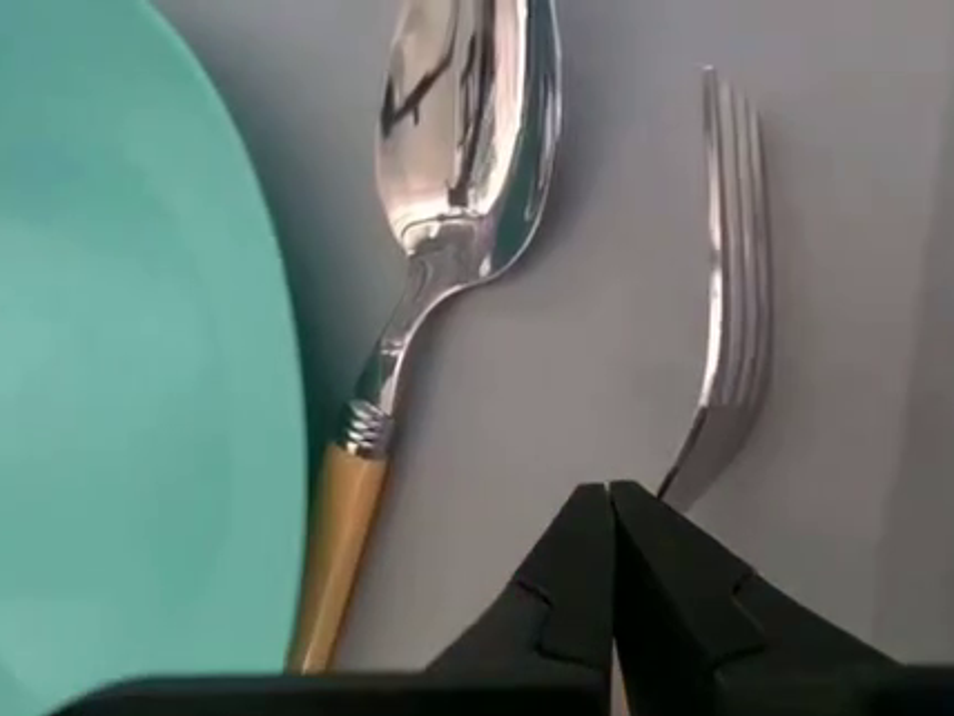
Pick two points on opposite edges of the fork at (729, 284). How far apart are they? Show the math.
Real size ≈ 6.4 cm
Edges: (708, 485), (749, 102)
Size in the image = √((749 − 708)² + (485 − 102)²) = 385 px
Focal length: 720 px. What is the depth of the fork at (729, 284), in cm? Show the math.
Depth = focal length × real size ÷ size in the image = 720 × 6.4 ÷ 385 = 12.0 cm
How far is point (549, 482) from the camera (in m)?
0.138
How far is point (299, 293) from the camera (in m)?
0.166
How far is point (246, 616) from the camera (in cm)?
16.3
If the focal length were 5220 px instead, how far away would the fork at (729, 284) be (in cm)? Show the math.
Depth = focal length × real size ÷ size in the image = 5220 × 6.4 ÷ 385 = 86.8 cm
